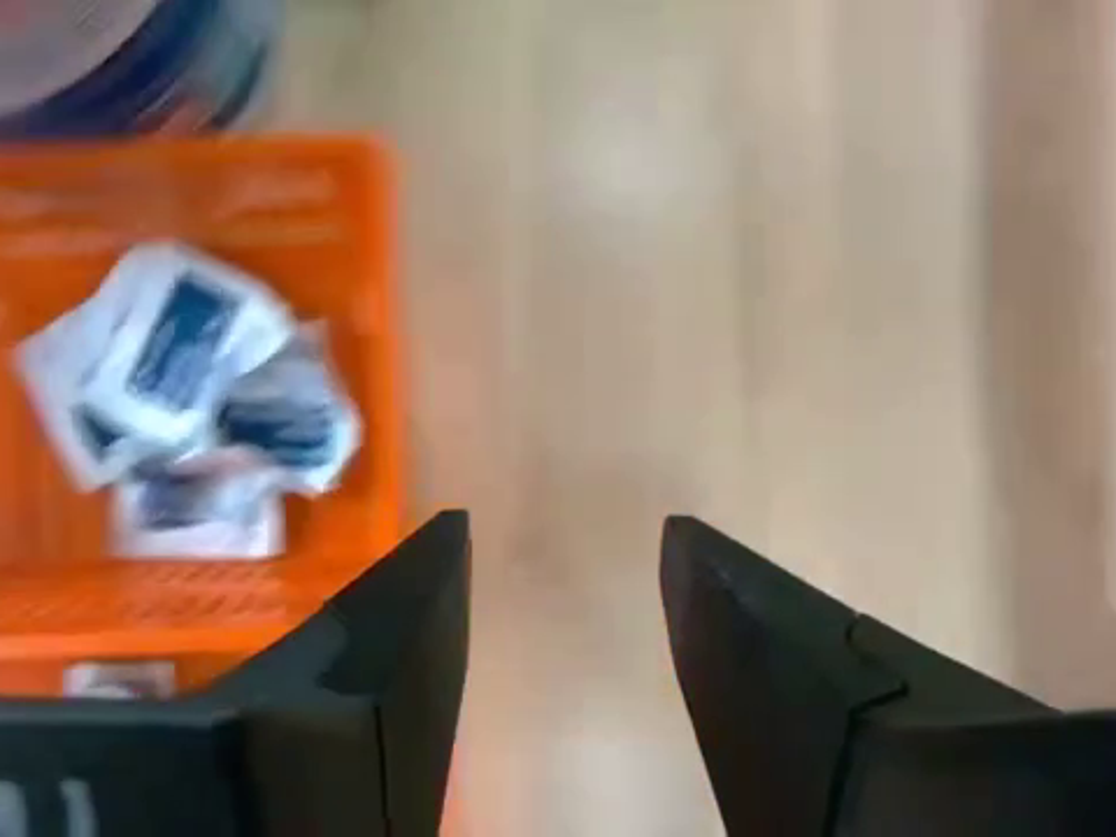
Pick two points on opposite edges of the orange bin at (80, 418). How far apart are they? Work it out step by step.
True span ≈ 10.9 cm
Opposite edges: (74, 150), (86, 659)
Apparent span = sqrt((86 - 74)^2 + (659 - 150)^2) = 509 px
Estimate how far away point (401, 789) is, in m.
0.061
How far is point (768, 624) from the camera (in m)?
0.074
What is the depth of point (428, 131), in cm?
21.8
